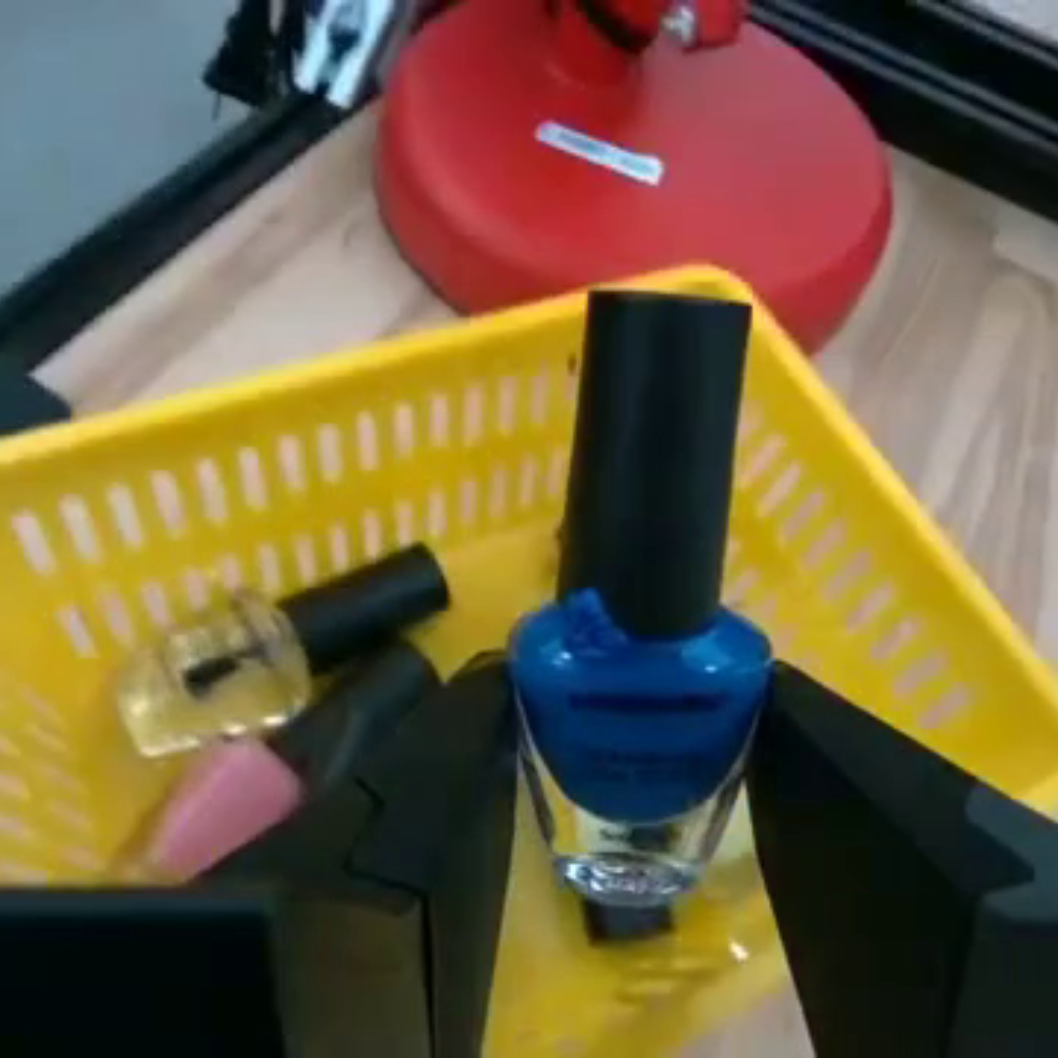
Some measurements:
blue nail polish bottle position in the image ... [636, 692]
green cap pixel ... No green cap visible.
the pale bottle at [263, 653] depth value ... 17.2 cm.
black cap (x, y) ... [662, 442]
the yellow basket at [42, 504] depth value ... 14.6 cm.
